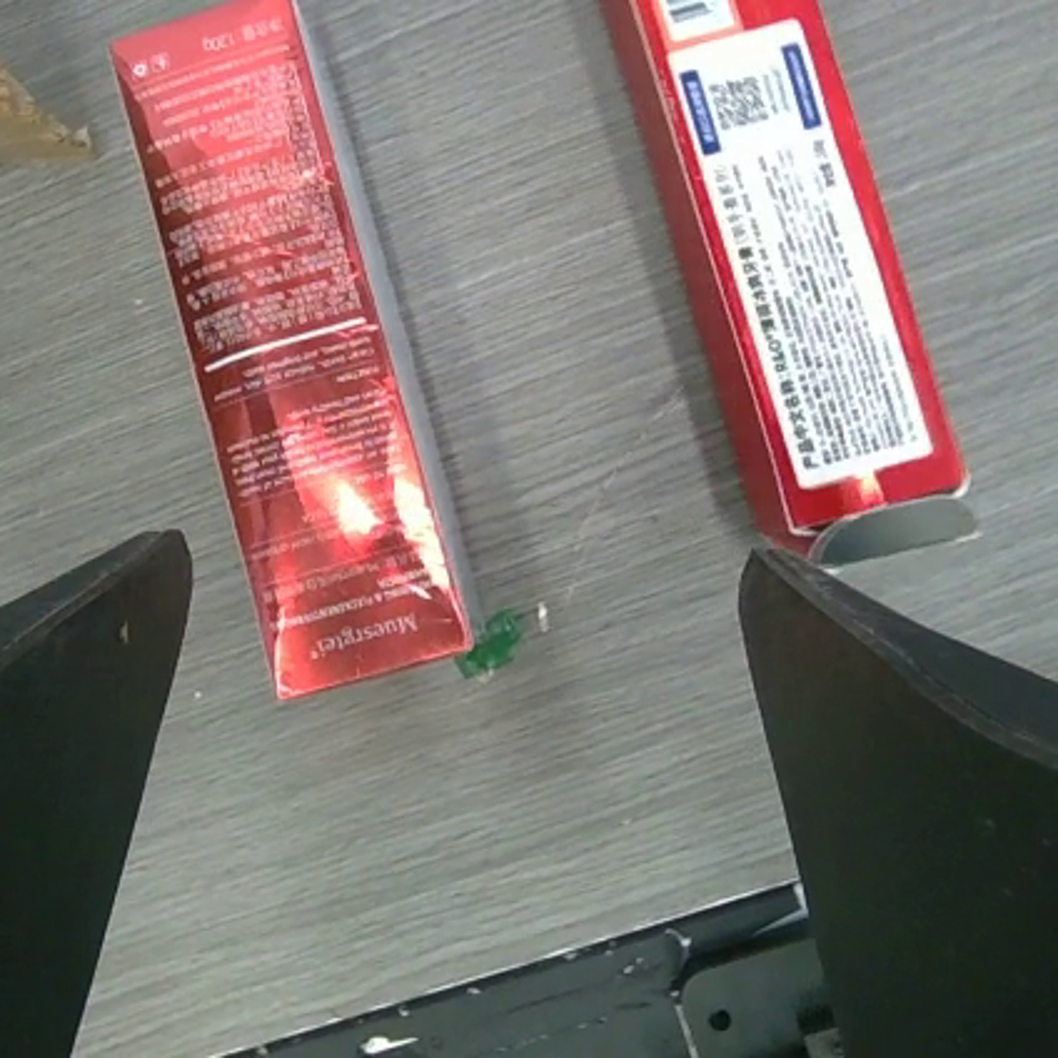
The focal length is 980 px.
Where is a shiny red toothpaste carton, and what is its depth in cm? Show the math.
Position in the image: (255, 185)
Edges: (212, 12), (382, 671)
Size in the image = sqrt((382 - 212)^2 + (671 - 12)^2) = 681 px
Real size ≈ 19.1 cm
Depth = focal length * real size / size in the image = 980 * 19.1 / 681 = 27.5 cm
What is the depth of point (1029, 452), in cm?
28.2
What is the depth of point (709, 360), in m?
0.286
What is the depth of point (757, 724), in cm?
28.6
